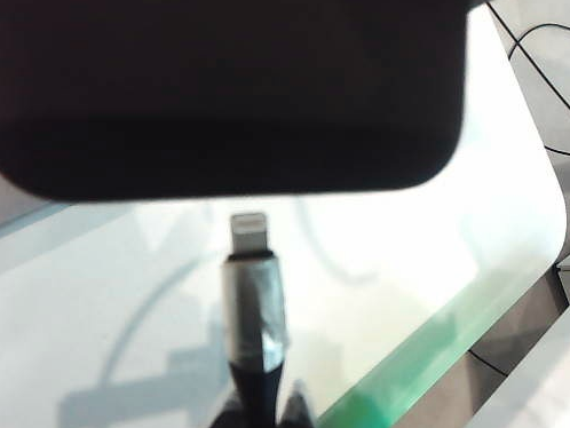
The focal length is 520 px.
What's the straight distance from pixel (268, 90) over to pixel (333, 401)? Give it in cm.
Straight line: 24.9 centimeters.

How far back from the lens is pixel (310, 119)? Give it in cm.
6.9 centimeters from the camera.

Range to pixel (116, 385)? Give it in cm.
Pixel (116, 385) sits about 23.0 centimeters away.

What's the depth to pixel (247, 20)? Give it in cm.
I'd estimate 6.4 centimeters.

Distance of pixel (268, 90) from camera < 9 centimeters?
yes

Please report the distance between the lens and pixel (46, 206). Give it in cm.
I'd estimate 21.0 centimeters.

